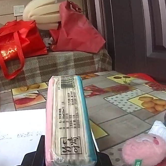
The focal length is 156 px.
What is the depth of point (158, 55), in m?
0.783
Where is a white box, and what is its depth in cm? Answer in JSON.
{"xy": [6, 141], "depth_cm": 30.1}
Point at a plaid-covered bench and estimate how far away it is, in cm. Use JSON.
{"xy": [57, 67], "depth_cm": 83.8}
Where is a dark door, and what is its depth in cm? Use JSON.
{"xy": [156, 14], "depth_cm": 69.5}
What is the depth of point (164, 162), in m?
0.203
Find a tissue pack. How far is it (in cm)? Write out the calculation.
Location: (67, 125)
Opposite edges: (45, 132), (90, 129)
Size in the image = sqrt((90 - 45)^2 + (132 - 129)^2) = 45 px
Physical size: about 2.5 cm
Depth = focal length * physical size / size in the image = 156 * 2.5 / 45 = 8.7 cm
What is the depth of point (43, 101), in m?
0.508
